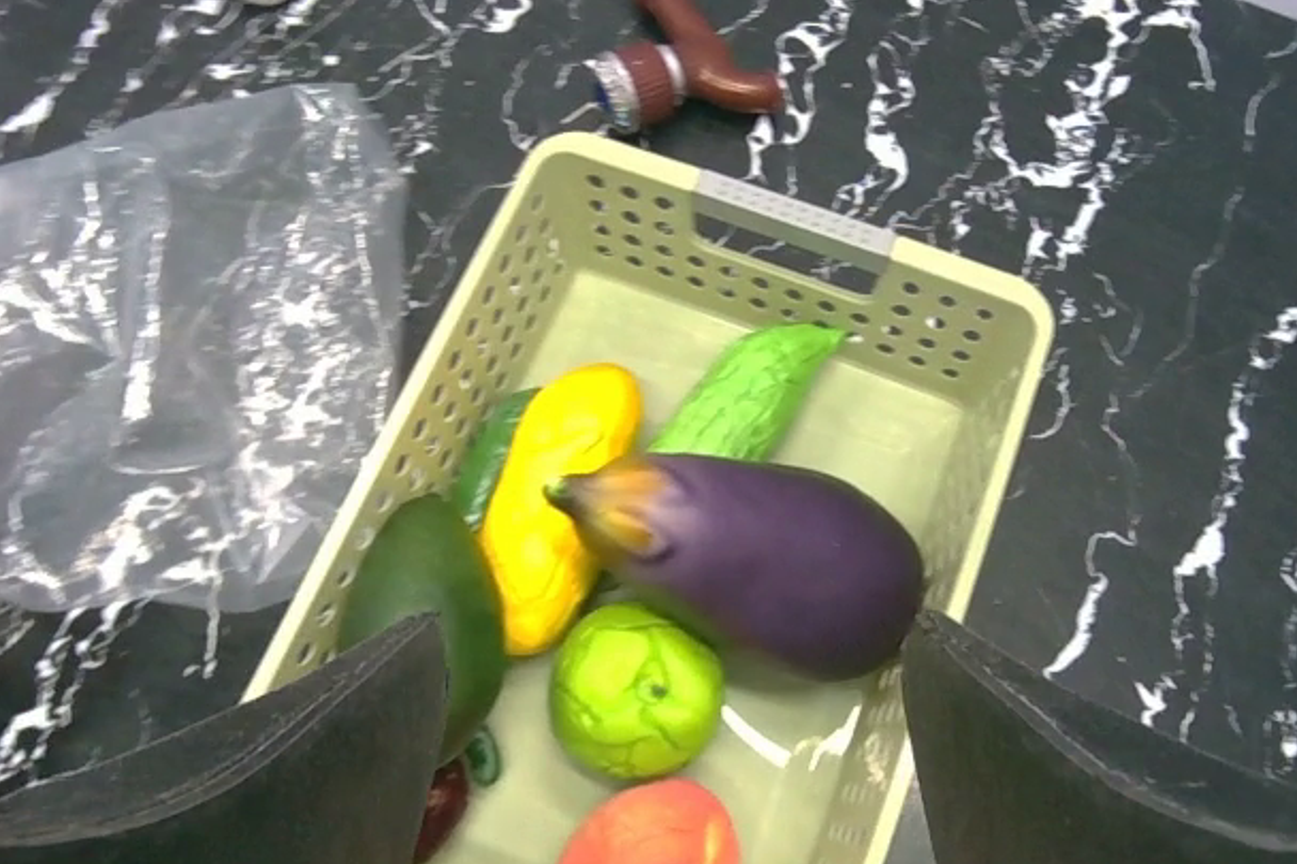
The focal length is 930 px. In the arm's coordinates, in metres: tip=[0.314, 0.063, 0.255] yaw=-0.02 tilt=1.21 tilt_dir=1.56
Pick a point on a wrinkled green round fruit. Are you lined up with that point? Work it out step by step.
Wrinkled green round fruit: at (634, 679)
Where the gripper would land if lowered vertically: (685, 736)
Error right in the image: about -0.016 m
Error up in the image: about 0.019 m
Image right, in the arm's axes = (cos(yaw), sin(yaw)) = (cos(-0.02), sin(-0.02)) = (1.000, -0.020)
Image up, in the arm's axes = (-sin(yaw), cos(yaw)) = (0.020, 1.000)
Move = error right * image right + error up * image up = -0.016 * (1.000, -0.020) + 0.019 * (0.020, 1.000) = (-0.016, 0.019) m
New position = tip + move = (0.314, 0.063) + (-0.016, 0.019) = (0.298, 0.082) m
Distance to move = sqrt((-0.016)^2 + 0.019^2) = 0.025 m
Lined up (within 0.02 m)? 0.025 >= 0.02, so no
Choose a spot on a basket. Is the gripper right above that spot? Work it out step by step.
Basket: at (604, 280)
Where the gripper would land if lowered vertically: (685, 736)
Error right in the image: about -0.036 m
Error up in the image: about 0.211 m
Image right, in the arm's axes = (cos(yaw), sin(yaw)) = (cos(-0.02), sin(-0.02)) = (1.000, -0.020)
Image up, in the arm's axes = (-sin(yaw), cos(yaw)) = (0.020, 1.000)
Move = error right * image right + error up * image up = -0.036 * (1.000, -0.020) + 0.211 * (0.020, 1.000) = (-0.032, 0.212) m
New position = tip + move = (0.314, 0.063) + (-0.032, 0.212) = (0.282, 0.275) m
Distance to move = sqrt((-0.032)^2 + 0.212^2) = 0.214 m
Lined up (within 0.02 m)? 0.214 >= 0.02, so no
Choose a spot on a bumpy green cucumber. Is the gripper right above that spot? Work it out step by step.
Bumpy green cucumber: at (741, 404)
Where the gripper would land if lowered vertically: (685, 736)
Error right in the image: about 0.023 m
Error up in the image: about 0.129 m
Image right, in the arm's axes = (cos(yaw), sin(yaw)) = (cos(-0.02), sin(-0.02)) = (1.000, -0.020)
Image up, in the arm's axes = (-sin(yaw), cos(yaw)) = (0.020, 1.000)
Move = error right * image right + error up * image up = 0.023 * (1.000, -0.020) + 0.129 * (0.020, 1.000) = (0.026, 0.129) m
New position = tip + move = (0.314, 0.063) + (0.026, 0.129) = (0.340, 0.192) m
Distance to move = sqrt(0.026^2 + 0.129^2) = 0.132 m
Lined up (within 0.02 m)? 0.132 >= 0.02, so no
